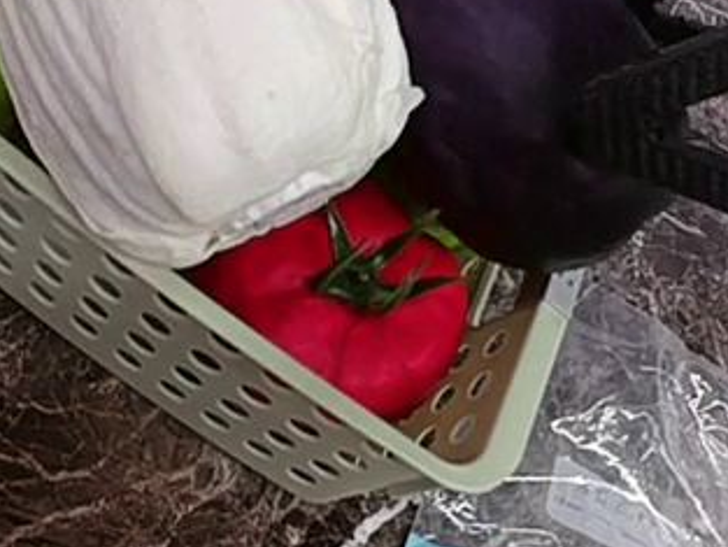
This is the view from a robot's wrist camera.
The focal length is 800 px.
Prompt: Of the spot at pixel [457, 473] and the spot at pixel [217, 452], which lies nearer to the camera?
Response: The spot at pixel [457, 473], it seems.

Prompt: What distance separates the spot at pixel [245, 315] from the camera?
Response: It's roughly 19.3 cm from the lens.

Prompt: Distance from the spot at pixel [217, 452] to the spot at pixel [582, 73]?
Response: Roughly 15.2 cm.

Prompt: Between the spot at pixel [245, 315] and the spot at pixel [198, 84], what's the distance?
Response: Roughly 9.2 cm in a straight line.

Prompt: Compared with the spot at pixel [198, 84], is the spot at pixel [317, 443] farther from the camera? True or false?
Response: True

